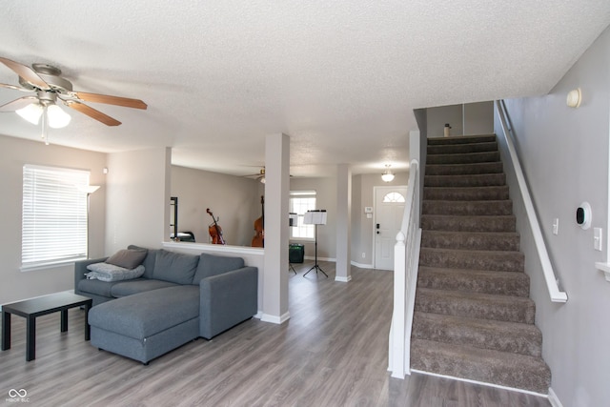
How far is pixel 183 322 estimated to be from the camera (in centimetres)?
319

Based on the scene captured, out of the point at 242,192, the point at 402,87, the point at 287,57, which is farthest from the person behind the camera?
the point at 242,192

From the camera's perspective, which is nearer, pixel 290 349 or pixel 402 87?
pixel 402 87

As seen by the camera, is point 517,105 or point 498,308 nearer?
point 498,308

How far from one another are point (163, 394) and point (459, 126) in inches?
283

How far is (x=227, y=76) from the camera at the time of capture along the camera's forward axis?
2.30 metres

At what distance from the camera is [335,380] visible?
2633 mm

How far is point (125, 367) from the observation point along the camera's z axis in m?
2.80

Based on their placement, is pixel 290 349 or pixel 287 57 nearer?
pixel 287 57

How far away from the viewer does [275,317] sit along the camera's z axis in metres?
3.94

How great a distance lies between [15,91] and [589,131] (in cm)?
418

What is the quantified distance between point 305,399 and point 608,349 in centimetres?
188

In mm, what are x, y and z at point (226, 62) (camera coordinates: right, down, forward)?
(-521, -935, 2080)

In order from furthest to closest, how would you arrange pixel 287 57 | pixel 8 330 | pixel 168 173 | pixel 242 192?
pixel 242 192
pixel 168 173
pixel 8 330
pixel 287 57

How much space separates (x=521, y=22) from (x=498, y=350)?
8.04 feet

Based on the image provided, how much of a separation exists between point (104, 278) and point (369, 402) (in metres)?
3.57

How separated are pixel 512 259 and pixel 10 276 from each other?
6195 millimetres

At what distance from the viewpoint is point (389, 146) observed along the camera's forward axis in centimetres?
464

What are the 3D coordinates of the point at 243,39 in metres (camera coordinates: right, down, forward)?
(-0.35, -0.94, 1.79)

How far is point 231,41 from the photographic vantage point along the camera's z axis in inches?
71.5

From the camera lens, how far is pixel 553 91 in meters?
2.45

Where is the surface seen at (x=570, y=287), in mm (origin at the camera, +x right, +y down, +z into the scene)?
(1773, 560, 2096)

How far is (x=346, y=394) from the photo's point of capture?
8.00 feet
